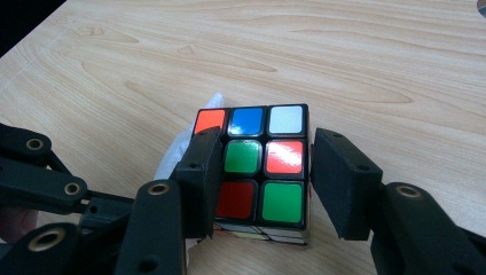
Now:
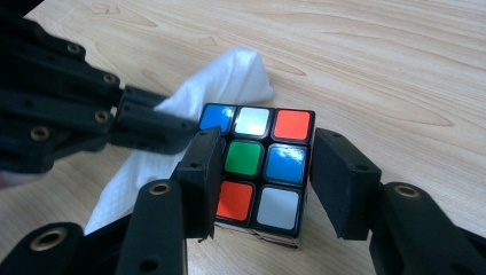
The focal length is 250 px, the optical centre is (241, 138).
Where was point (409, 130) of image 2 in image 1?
[373, 110]
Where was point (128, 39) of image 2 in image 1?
[112, 56]
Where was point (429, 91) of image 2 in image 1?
[389, 73]
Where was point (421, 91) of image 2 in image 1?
[382, 74]
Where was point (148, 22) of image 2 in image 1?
[130, 39]
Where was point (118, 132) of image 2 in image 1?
moved
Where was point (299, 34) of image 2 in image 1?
[269, 35]
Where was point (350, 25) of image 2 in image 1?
[315, 22]
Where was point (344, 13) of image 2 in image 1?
[309, 12]
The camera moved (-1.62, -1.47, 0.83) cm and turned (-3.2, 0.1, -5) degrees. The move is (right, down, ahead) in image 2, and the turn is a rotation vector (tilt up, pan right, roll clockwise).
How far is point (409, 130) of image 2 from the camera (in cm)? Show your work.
In image 1: (373, 110)
Lens distortion: small
Without the rotation = (373, 110) rotated by (3.2, -0.1, 5) degrees = (376, 108)
Parallax in x = 376 − 409 = -33 px
Pixels from centre = 376 − 241 = 135 px
Depth = (focal length × move right − pixels from centre × move ahead) / parallax = (250 × (-1.62) − 135 × 0.83) / (-33) = (-405 − 112.05) / (-33) = -517.05 / (-33) = 15.7 cm
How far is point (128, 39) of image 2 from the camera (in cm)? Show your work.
In image 1: (112, 56)
Lens distortion: small
Without the rotation = (112, 56) rotated by (3.2, -0.1, 5) degrees = (117, 29)
Parallax in x = 117 − 128 = -11 px
Pixels from centre = 117 − 241 = -124 px
Depth = (focal length × move right − pixels from centre × move ahead) / parallax = (250 × (-1.62) − (-124) × 0.83) / (-11) = (-405 − (-102.92)) / (-11) = -302.08 / (-11) = 27.5 cm
